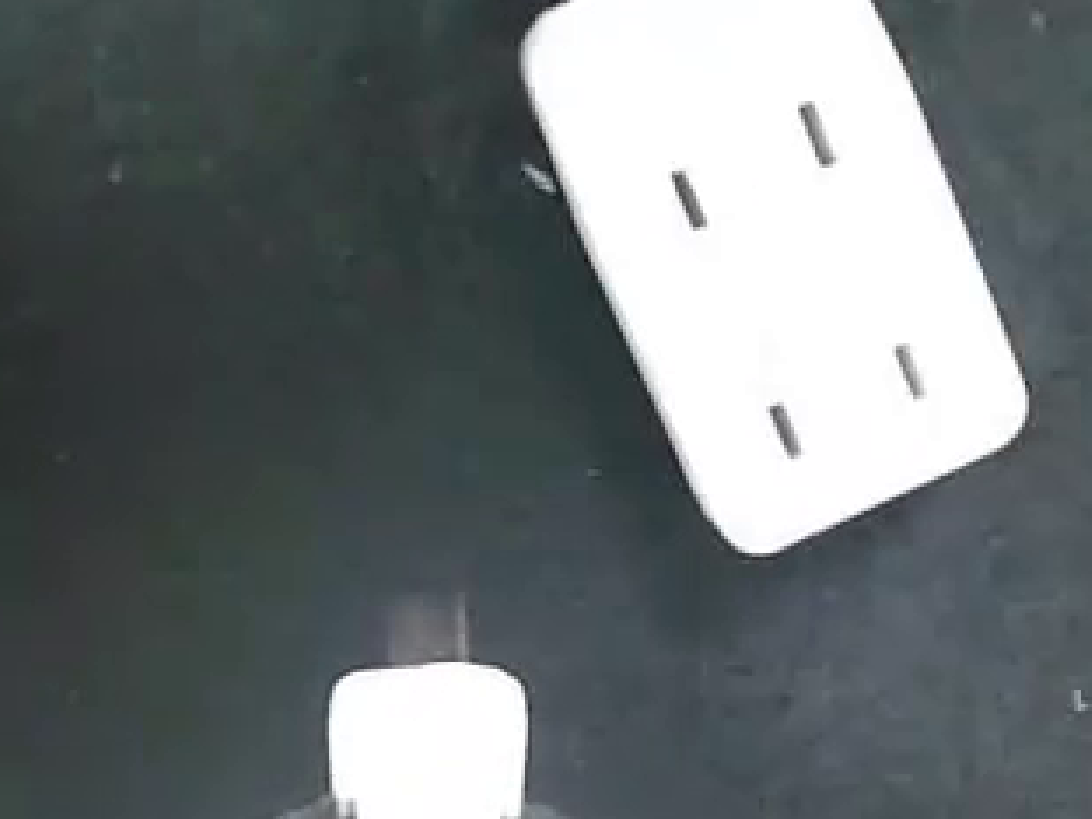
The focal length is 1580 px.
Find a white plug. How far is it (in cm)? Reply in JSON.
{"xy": [726, 99], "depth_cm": 13.6}
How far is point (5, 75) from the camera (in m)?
0.153
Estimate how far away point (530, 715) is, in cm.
17.1
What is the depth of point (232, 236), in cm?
15.7
